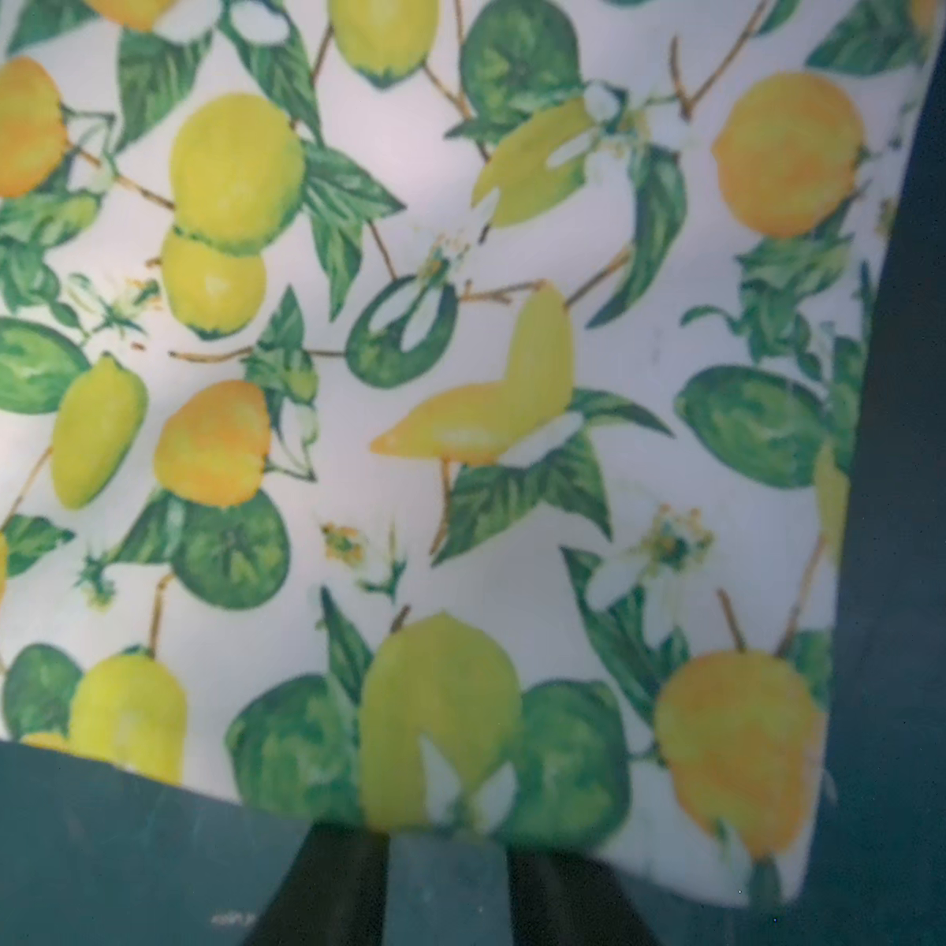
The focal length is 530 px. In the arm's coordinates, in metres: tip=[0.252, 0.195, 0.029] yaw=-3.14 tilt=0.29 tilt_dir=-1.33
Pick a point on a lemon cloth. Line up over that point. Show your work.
Lemon cloth: at (267, 408)
Where the gripper would land: (457, 763)
Error right in the image ≈ -0.039 m
Error up in the image ≈ 0.057 m
Image right, in the arm's axes = (cos(yaw), sin(yaw)) = (cos(-3.14), sin(-3.14)) = (-1.000, -0.002)
Image up, in the arm's axes = (-sin(yaw), cos(yaw)) = (0.002, -1.000)
Move = error right · image right + error up · image up = -0.039 · (-1.000, -0.002) + 0.057 · (0.002, -1.000) = (0.039, -0.057) m
Target = tip + move = (0.252, 0.195) + (0.039, -0.057) = (0.291, 0.138) m
Distance to move = √(0.039² + (-0.057)²) = 0.069 m
Already lined up (within 0.02 m)? 0.069 ≥ 0.02, so no
